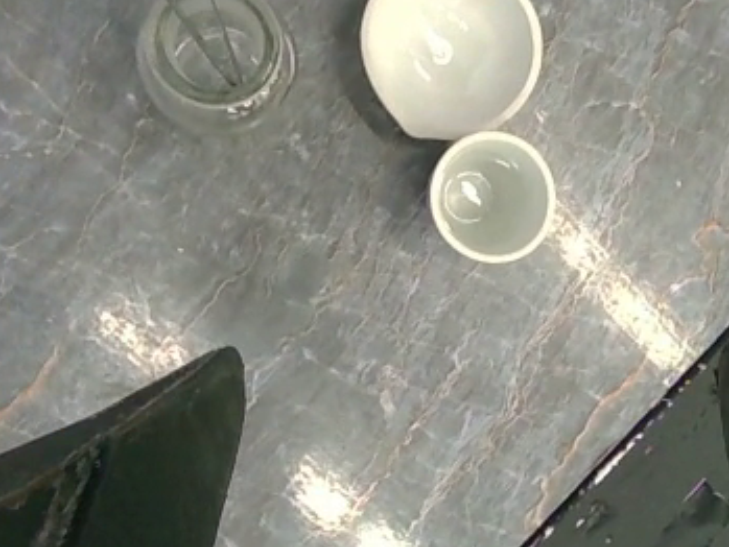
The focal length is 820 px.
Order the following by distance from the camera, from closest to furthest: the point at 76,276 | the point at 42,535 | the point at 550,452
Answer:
the point at 42,535
the point at 76,276
the point at 550,452

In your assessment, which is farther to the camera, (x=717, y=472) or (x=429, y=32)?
(x=717, y=472)

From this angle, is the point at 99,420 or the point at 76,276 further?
the point at 76,276

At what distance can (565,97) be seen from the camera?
1.038 ft

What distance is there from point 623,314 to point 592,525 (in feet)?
0.297

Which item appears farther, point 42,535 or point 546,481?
point 546,481

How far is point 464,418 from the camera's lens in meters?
0.324

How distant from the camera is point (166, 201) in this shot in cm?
30.3

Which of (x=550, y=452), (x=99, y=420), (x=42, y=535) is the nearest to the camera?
(x=42, y=535)

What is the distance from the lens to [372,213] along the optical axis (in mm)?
312

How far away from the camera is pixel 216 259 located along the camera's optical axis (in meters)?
0.307

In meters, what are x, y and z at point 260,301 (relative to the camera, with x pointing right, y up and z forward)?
(-0.037, -0.010, 0.310)

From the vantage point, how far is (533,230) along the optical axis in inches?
11.19

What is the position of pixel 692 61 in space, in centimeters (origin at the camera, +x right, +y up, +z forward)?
(13.5, 8.8, 32.2)

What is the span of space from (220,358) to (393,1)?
17.9cm

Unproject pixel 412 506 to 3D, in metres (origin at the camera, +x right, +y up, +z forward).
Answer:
(0.020, -0.092, 0.325)

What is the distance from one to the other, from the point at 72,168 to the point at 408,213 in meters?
0.118

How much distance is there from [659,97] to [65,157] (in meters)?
0.225

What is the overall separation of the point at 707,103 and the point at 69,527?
1.001ft

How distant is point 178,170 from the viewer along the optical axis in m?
0.302

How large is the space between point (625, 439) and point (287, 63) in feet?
0.669

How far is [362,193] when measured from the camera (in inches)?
12.23

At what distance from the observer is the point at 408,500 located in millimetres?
325
